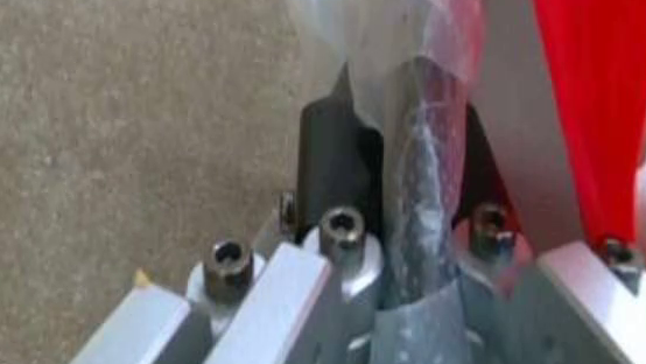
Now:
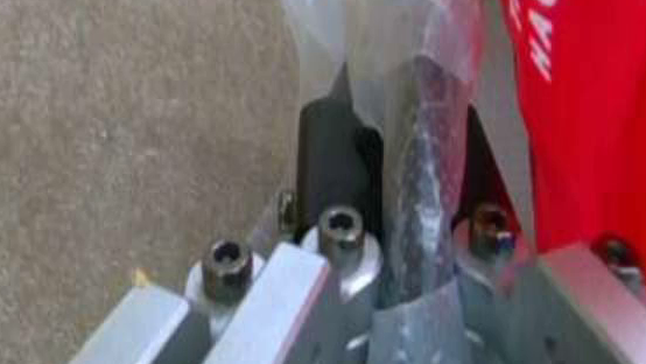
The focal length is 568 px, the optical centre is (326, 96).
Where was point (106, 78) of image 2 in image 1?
[50, 103]
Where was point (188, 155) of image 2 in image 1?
[134, 176]
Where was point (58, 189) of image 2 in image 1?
[1, 218]
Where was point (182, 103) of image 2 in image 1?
[128, 124]
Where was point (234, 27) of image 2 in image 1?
[180, 45]
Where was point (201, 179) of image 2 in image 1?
[148, 199]
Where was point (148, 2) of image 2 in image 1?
[92, 24]
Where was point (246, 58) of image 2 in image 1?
[193, 75]
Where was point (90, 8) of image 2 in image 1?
[32, 33]
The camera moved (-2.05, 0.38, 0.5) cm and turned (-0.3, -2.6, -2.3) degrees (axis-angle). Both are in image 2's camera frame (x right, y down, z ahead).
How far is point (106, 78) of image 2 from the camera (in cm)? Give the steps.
Same point in image 1: (50, 103)
Lens distortion: small
Without the rotation = (50, 103) rotated by (0.3, 2.6, 2.3) degrees = (81, 90)
Disparity in x = 81 − 106 = -25 px
Pixels from centre = 81 − 326 = -245 px
Depth = (focal length × move right − pixels from centre × move ahead) / disparity = (568 × (-2.05) − (-245) × 0.5) / (-25) = (-1164.4 − (-122.5)) / (-25) = -1041.9 / (-25) = 41.7 cm
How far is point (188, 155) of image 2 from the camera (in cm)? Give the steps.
Same point in image 1: (134, 176)
Lens distortion: small, but non-square pixels can throw off triangulation
Estimated depth ≈ 40.0 cm
